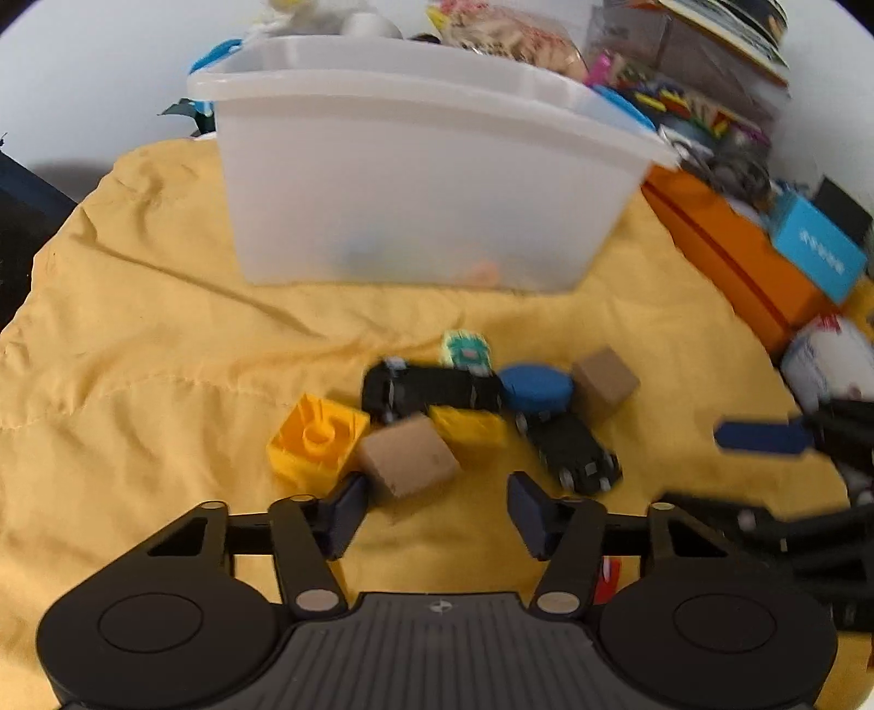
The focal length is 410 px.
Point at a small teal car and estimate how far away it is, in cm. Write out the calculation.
Position in the image: (467, 349)
Edge pixels: (441, 344), (489, 356)
Size in the image = sqrt((489 - 441)^2 + (356 - 344)^2) = 49 px
Real size ≈ 2.5 cm
Distance from the camera = focal length * real size / size in the image = 410 * 2.5 / 49 = 20.9 cm
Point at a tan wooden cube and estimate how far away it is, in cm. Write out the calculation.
Position in the image: (410, 462)
Edge pixels: (369, 474), (443, 440)
Size in the image = sqrt((443 - 369)^2 + (474 - 440)^2) = 81 px
Real size ≈ 3.0 cm
Distance from the camera = focal length * real size / size in the image = 410 * 3.0 / 81 = 15.2 cm
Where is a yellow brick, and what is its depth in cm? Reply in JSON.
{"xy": [314, 440], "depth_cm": 15.0}
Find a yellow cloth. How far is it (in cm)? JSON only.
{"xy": [137, 338], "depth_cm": 17.4}
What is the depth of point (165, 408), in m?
0.157
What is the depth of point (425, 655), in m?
0.049
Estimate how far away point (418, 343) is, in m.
0.205
